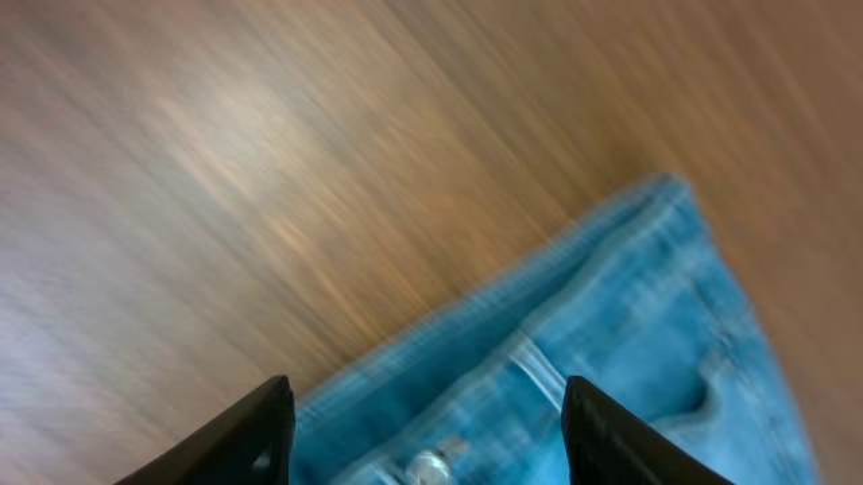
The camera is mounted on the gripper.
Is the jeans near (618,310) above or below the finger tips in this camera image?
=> above
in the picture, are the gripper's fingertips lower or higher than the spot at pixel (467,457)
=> higher
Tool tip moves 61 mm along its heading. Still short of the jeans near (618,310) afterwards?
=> yes
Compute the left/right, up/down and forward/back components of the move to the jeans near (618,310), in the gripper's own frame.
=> right 97 mm, down 59 mm, forward 118 mm
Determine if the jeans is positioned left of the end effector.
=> no
